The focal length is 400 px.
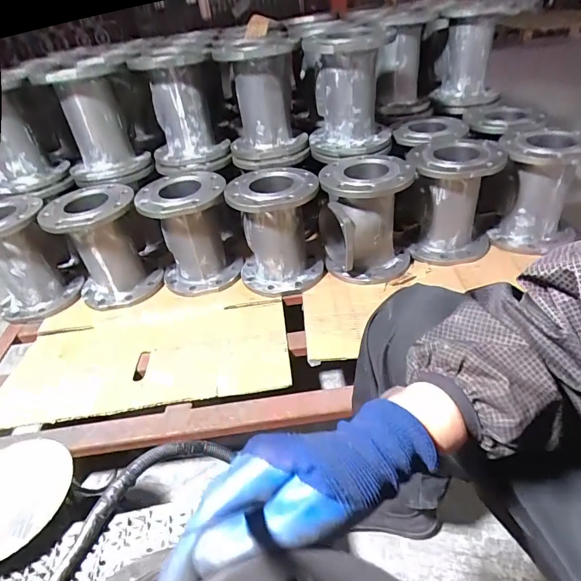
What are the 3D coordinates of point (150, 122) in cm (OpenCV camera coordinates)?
(-41.6, -50.1, 118.0)

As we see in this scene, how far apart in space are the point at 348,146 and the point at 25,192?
32.61 inches

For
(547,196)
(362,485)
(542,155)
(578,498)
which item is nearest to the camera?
(362,485)

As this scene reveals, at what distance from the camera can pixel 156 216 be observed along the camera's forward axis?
0.85 meters

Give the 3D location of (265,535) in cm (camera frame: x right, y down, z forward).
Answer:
(-1.3, 12.3, 20.0)

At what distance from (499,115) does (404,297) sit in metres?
0.96

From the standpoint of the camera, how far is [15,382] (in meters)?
0.95

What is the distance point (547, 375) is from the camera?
0.26 metres

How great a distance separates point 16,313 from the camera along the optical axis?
990mm

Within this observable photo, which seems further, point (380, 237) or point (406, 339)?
point (380, 237)

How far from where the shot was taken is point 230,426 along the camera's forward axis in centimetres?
70.5

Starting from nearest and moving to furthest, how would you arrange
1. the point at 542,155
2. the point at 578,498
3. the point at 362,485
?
the point at 362,485 < the point at 578,498 < the point at 542,155

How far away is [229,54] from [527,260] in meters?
0.85

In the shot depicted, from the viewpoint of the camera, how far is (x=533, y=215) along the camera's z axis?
0.97 meters

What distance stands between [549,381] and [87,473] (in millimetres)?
843

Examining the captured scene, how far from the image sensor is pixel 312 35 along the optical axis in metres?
0.84

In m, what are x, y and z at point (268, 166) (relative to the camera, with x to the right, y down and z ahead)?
(-0.054, -0.310, 0.995)

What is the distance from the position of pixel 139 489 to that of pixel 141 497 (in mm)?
15

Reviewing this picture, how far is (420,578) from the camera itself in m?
0.60

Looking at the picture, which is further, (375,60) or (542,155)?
(375,60)

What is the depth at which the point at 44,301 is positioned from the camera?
100.0cm

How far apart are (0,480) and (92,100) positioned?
79.4 cm

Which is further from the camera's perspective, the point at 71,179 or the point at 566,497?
the point at 71,179
